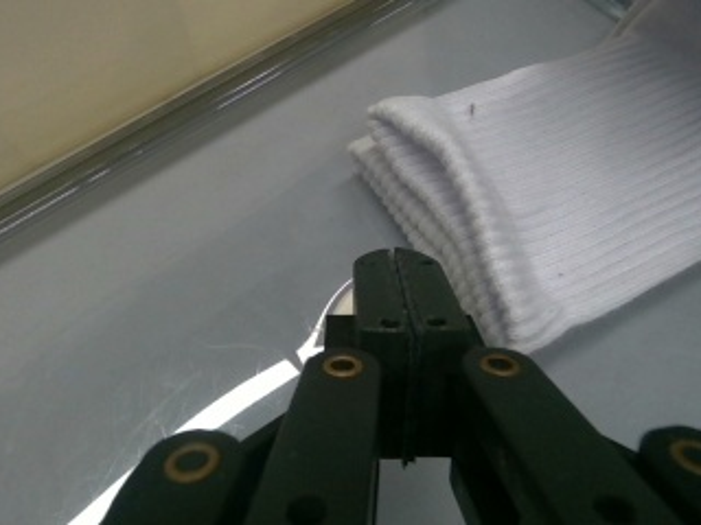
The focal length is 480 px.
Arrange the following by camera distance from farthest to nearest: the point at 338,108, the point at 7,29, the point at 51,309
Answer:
the point at 338,108
the point at 51,309
the point at 7,29

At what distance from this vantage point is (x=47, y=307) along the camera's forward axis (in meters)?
0.126

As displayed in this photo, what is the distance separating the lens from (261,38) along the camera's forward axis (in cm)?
15.5

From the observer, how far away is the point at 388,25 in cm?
17.1

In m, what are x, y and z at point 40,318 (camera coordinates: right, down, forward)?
(-0.083, 0.015, 0.125)

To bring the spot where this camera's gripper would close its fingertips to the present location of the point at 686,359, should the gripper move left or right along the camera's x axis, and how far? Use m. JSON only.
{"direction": "right", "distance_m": 0.080}

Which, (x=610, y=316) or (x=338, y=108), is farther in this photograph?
(x=338, y=108)

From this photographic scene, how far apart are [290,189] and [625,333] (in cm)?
10.1

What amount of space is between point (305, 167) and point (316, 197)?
0.038 ft

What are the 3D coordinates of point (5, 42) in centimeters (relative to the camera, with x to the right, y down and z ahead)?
(-7.8, -5.0, 10.5)

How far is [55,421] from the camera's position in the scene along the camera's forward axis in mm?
115

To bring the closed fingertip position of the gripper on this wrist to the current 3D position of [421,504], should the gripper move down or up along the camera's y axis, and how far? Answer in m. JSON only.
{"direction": "down", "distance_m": 0.047}

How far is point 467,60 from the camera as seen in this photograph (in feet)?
0.543

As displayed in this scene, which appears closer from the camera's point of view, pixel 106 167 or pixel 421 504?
pixel 421 504

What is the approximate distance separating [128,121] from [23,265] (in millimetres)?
52

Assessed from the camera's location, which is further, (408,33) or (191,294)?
(408,33)

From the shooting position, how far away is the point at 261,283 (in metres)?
0.131

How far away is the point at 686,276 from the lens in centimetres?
13.4

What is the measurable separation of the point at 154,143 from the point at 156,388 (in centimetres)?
7.6

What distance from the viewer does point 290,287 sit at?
0.130 meters

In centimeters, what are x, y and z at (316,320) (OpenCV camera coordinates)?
(-0.9, 1.5, 12.6)

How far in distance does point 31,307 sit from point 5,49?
0.065 meters

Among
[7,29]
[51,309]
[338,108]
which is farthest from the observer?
[338,108]

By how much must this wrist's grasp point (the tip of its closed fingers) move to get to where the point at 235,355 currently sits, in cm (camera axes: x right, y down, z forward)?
(-3.7, 1.7, 0.9)

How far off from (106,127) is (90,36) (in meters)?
0.031

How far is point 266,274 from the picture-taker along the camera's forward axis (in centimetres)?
13.2

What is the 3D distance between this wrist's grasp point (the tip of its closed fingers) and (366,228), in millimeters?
30
